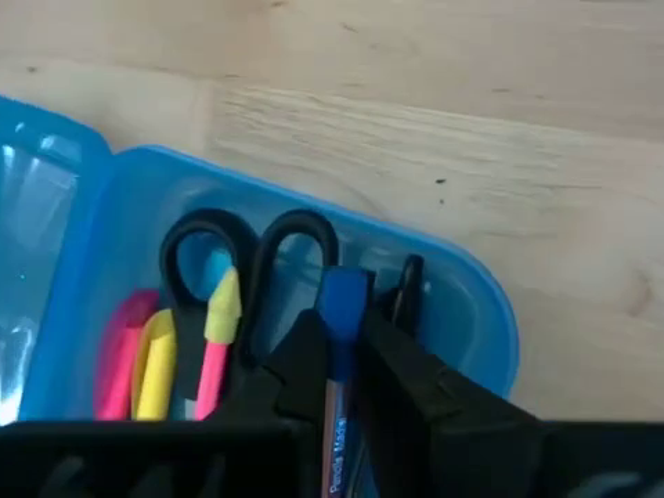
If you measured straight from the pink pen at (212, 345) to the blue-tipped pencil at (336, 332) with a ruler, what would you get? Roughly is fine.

Somewhere around 6 cm.

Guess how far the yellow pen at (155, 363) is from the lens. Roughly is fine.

Maybe 16 cm.

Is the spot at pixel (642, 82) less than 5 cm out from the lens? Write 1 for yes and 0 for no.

0

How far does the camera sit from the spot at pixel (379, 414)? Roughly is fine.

Maybe 8 cm.

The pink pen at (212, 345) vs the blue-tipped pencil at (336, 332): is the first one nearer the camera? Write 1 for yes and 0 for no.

0

